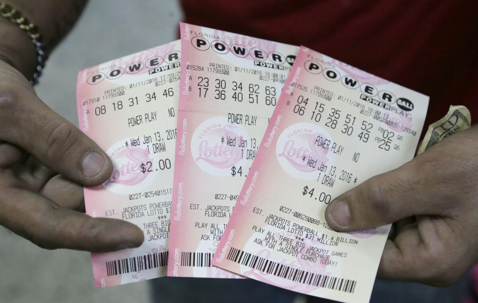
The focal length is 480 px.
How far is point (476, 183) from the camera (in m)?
0.260
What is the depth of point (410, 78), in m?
0.319
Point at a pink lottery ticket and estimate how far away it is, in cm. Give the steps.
Location: (217, 136)
Edges: (187, 276), (240, 35)
Size in pixels = sqrt((240 - 187)**2 + (276 - 35)**2) = 247 px
Physical size ~ 15.0 cm
Distance from the camera = focal length * physical size / size in pixels = 480 * 15.0 / 247 = 29.1 cm
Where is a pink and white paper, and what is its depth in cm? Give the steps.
Location: (313, 173)
Edges: (277, 286), (363, 71)
Size in pixels = sqrt((363 - 277)**2 + (286 - 71)**2) = 232 px
Physical size ~ 13.8 cm
Distance from the camera = focal length * physical size / size in pixels = 480 * 13.8 / 232 = 28.6 cm
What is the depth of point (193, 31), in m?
0.301
